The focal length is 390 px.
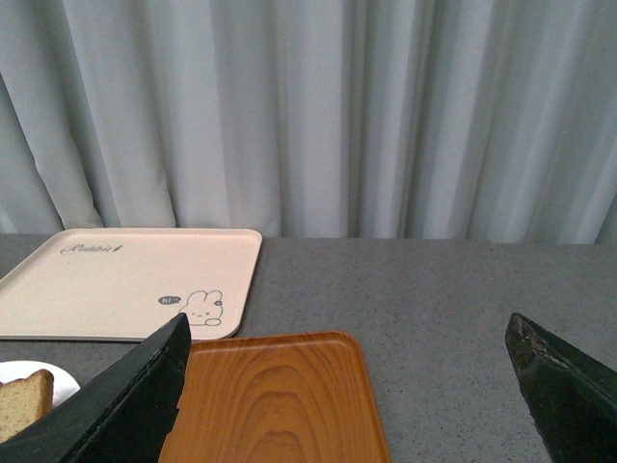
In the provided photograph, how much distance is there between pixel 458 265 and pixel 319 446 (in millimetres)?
382

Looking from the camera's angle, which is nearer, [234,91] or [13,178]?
[234,91]

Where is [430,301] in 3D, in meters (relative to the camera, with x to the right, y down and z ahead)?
(0.172, 0.092, 0.543)

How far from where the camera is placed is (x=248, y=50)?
0.548 metres

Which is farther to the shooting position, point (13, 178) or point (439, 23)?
point (13, 178)

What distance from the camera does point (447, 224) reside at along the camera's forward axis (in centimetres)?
68.5

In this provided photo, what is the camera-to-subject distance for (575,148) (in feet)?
2.061

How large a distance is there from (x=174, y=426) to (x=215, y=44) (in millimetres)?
480

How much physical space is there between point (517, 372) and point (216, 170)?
1.956 ft

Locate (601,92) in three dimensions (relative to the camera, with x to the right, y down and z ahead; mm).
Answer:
(444, -219, 579)

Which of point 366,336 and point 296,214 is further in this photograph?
point 296,214

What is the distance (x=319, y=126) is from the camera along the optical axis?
60.3 centimetres

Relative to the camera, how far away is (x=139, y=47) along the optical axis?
0.551 metres

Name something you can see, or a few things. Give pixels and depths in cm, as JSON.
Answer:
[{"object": "bread", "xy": [24, 401], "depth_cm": 33.9}, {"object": "orange tray", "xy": [274, 395], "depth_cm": 40.9}]

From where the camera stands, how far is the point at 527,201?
65.4 centimetres

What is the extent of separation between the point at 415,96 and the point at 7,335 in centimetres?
65.9

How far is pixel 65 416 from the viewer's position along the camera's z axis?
6.5cm

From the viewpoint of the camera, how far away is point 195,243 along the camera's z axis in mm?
680
